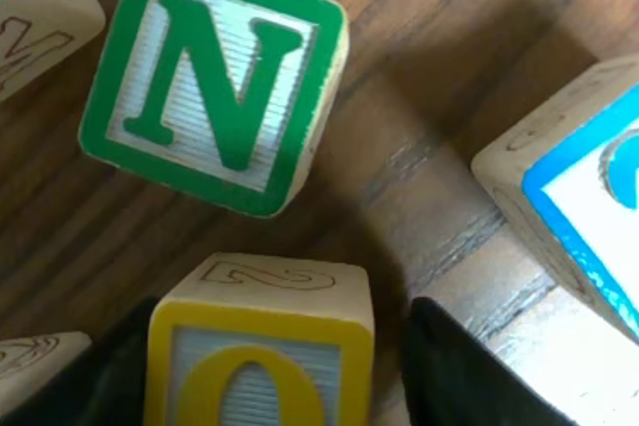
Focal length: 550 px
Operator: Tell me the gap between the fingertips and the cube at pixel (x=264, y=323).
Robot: 1.1 inches
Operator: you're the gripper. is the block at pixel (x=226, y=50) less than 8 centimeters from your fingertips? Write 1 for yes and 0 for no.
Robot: 1
